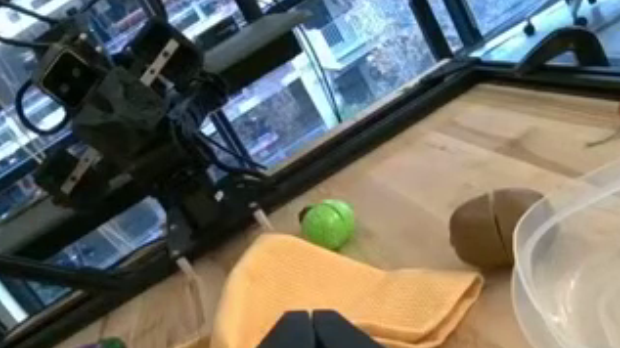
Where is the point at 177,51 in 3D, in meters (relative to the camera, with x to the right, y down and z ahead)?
(-0.126, -0.114, 0.602)

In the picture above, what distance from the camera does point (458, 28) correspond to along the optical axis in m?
3.779

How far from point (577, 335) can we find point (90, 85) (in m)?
0.450

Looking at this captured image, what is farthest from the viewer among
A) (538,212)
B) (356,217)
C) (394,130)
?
(394,130)

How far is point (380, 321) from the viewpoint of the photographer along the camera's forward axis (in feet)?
1.356

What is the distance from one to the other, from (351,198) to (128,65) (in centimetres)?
25.7

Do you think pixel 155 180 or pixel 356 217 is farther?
pixel 155 180

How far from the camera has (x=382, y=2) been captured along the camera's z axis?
3812 mm

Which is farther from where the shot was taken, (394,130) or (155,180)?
(394,130)

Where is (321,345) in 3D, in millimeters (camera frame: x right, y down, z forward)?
(2, 25, 90)

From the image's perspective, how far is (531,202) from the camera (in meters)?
0.418

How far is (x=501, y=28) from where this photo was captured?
149.75 inches

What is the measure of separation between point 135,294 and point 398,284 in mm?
400

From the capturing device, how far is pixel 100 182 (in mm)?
571

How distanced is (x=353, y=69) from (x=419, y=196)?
11.010 feet

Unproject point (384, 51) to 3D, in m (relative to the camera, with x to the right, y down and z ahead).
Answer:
(0.425, -0.711, 3.871)

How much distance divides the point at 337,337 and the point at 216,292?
0.547 metres

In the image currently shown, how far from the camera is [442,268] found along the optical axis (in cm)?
45.6

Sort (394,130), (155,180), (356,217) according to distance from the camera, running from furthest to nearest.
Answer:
(394,130), (155,180), (356,217)

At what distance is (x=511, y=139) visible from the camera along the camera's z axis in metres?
0.598

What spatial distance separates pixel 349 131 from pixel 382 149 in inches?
2.97

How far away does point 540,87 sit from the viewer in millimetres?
665
